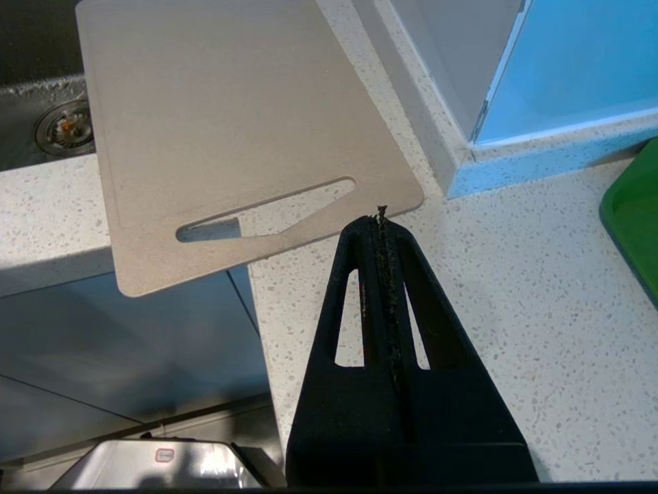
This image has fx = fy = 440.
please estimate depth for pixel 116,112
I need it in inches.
16.3
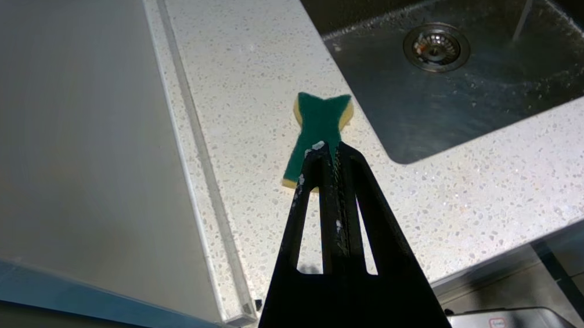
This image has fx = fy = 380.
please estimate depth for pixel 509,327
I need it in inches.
32.6
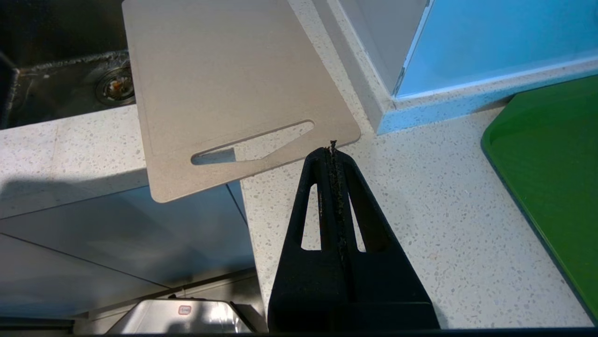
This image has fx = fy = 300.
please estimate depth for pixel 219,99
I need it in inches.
15.2
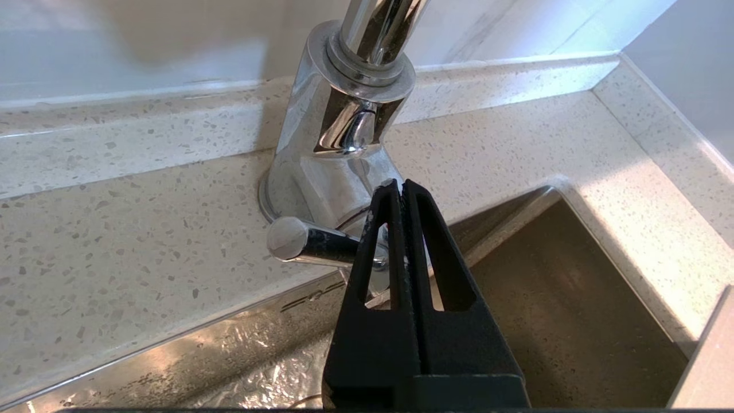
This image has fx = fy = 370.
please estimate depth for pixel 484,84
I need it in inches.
13.9
